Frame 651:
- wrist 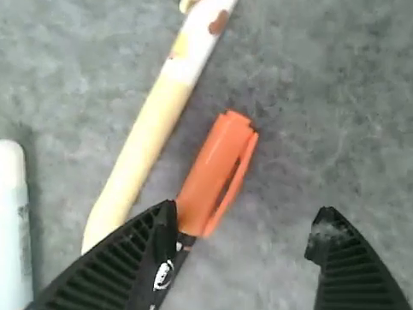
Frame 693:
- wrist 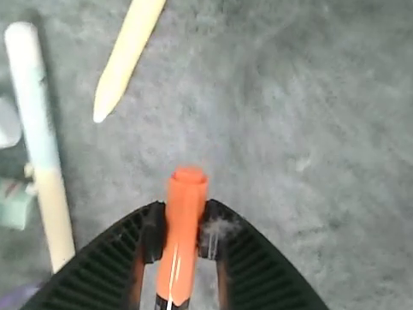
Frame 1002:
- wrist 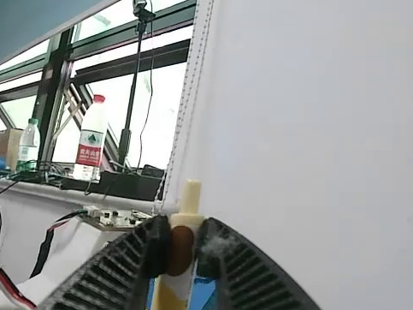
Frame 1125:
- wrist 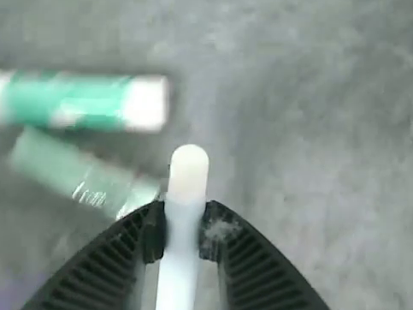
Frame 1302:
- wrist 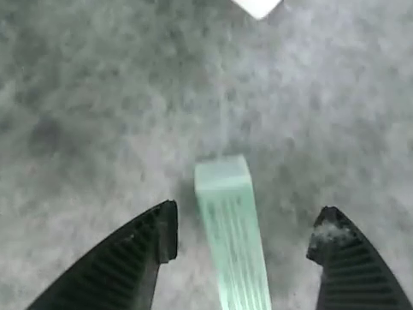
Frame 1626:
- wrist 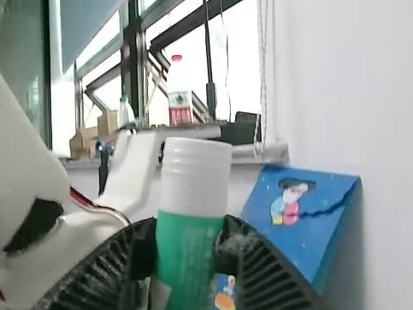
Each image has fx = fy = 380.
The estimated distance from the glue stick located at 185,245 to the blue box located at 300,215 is 46.6 cm.
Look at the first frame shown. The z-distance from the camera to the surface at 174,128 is 13.2 cm.
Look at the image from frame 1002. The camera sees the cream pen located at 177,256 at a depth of 12.6 cm.
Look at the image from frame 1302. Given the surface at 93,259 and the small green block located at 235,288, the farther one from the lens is the small green block located at 235,288.
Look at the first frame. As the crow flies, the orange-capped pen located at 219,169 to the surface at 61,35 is 7.0 cm.
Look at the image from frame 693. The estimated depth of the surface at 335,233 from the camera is 20.5 cm.
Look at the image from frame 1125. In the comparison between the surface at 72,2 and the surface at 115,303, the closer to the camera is the surface at 115,303.
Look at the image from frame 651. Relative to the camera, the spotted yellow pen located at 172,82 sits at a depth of 12.3 cm.
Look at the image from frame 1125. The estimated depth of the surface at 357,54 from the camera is 15.9 cm.
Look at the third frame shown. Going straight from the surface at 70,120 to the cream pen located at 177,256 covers 139.7 cm.
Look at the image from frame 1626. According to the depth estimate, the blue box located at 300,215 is 55.0 cm from the camera.
